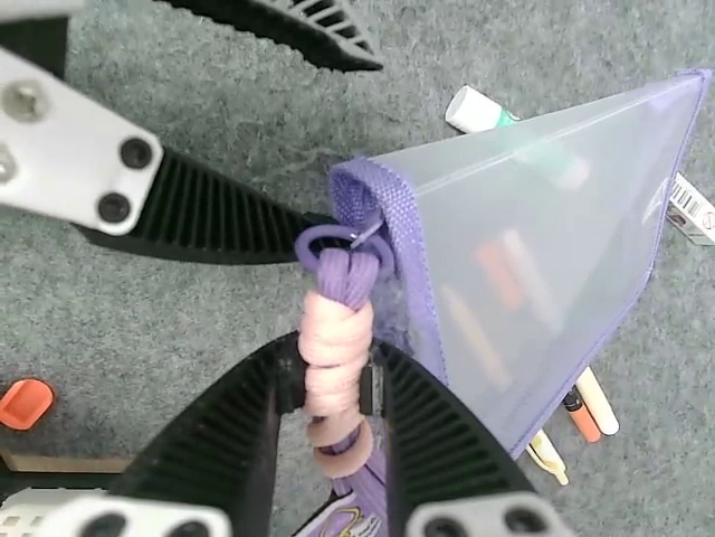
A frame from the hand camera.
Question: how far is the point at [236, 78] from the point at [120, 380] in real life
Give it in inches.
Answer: 6.0 in

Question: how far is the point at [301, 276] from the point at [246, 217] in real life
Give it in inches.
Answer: 5.3 in

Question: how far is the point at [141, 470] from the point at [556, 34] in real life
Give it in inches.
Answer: 11.4 in

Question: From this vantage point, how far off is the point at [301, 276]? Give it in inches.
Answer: 10.0 in

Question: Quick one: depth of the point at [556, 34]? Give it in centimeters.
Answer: 27.7 cm

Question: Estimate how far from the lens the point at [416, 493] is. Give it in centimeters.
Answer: 8.4 cm

